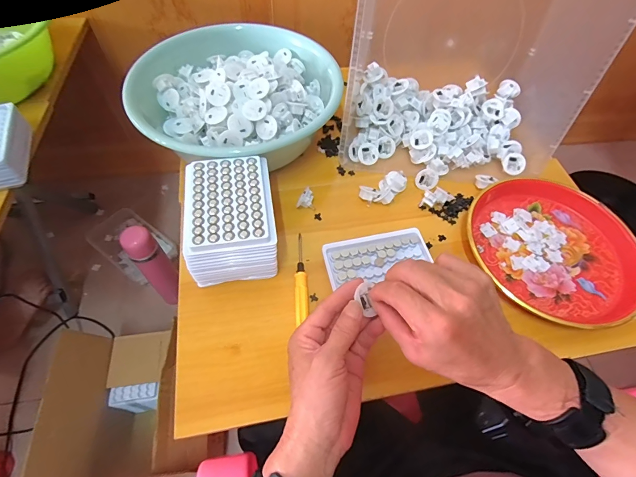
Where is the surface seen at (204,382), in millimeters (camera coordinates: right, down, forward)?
(-118, 150, 360)

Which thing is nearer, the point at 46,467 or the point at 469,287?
the point at 469,287

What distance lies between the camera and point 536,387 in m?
0.275

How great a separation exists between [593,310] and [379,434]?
0.302 metres

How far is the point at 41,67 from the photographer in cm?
57.0

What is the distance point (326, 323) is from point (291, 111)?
1.005 feet

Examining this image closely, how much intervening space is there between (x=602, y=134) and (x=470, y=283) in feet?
4.952

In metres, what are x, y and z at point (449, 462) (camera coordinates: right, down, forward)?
(0.150, 0.257, 0.394)

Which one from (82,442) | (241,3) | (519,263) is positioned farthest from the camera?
(241,3)

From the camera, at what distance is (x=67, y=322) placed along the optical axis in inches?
32.19

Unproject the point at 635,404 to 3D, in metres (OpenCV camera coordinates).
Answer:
(0.262, 0.137, 0.284)

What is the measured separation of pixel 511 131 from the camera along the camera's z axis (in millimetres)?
545

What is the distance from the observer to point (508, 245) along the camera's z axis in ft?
1.526

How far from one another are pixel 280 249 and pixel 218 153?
142 millimetres

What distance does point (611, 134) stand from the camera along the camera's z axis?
1.332 metres

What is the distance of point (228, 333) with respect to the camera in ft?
1.285

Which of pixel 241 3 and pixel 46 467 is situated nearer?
pixel 46 467

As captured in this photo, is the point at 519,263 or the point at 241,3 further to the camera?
the point at 241,3

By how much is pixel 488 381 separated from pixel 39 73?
2.520 ft

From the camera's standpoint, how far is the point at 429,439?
41.0 centimetres

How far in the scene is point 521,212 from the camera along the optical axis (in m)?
0.491

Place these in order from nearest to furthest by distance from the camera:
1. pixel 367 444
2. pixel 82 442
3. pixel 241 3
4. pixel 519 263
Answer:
pixel 367 444, pixel 519 263, pixel 82 442, pixel 241 3

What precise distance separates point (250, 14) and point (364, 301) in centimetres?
69.3
